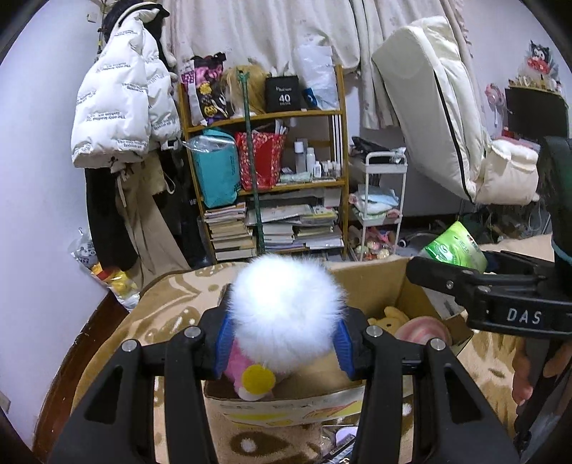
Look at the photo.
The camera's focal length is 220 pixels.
Operator: how far away is pixel [411, 159] from the camera in this shot
A rough figure will do.
Robot: 991 millimeters
Operator: Find the open brown cardboard box. Give the pixel, then the depth in mm. (Use none if it's out of view.)
Robot: [371, 286], 265 millimeters
Operator: Locate a fluffy white round pompom with one point. (Use none if it's out of view.)
Robot: [286, 311]
Operator: Is there a cluttered wooden shelf in view? Yes or no?
Robot: yes
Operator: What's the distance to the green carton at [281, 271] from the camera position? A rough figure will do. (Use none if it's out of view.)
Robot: none
